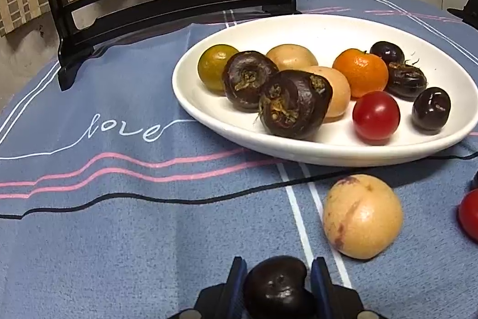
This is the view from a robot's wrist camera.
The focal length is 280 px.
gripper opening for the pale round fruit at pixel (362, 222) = 3.8 centimetres.
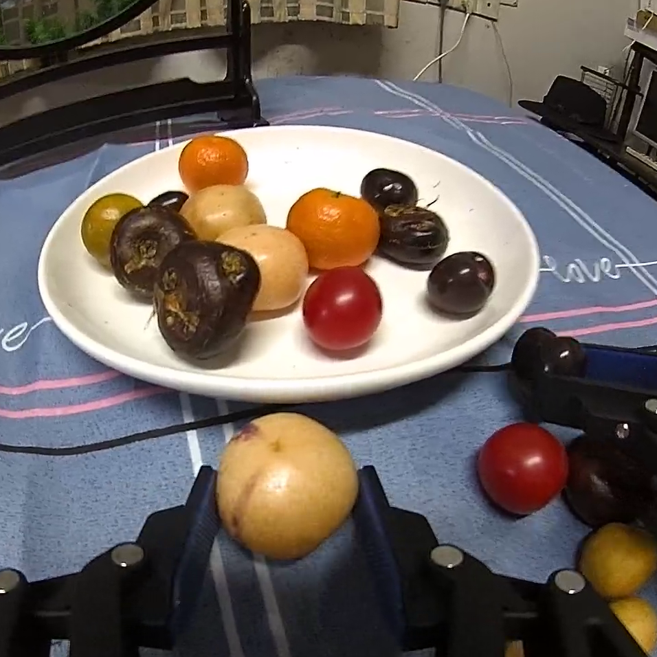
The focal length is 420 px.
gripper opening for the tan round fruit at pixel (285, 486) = 4.1 centimetres.
